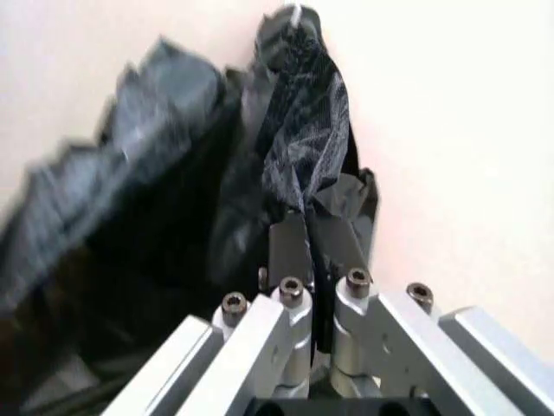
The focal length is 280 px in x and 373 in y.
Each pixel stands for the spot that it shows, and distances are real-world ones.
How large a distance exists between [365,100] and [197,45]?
0.728 feet

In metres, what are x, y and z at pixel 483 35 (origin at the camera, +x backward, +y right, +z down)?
(-0.320, 0.240, -0.150)

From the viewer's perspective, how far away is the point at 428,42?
0.329 metres

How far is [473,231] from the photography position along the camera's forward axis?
0.332m

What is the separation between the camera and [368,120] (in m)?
0.343

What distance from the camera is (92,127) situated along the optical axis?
39.4cm

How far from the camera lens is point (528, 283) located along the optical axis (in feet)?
1.070

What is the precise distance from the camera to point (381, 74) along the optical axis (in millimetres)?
338

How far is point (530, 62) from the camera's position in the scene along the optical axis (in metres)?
0.314

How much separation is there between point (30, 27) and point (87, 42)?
92mm

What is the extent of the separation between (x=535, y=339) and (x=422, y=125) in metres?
0.230

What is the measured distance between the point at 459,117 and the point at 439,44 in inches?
2.68

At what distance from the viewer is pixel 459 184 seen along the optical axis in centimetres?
33.2

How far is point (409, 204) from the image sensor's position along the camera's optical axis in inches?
13.42

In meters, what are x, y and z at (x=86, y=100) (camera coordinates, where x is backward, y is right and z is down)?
(-0.394, -0.266, -0.116)

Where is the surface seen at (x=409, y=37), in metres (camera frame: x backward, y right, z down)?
(-0.332, 0.160, -0.153)

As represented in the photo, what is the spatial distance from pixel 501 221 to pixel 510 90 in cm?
11.3

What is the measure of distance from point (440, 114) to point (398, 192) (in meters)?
0.083
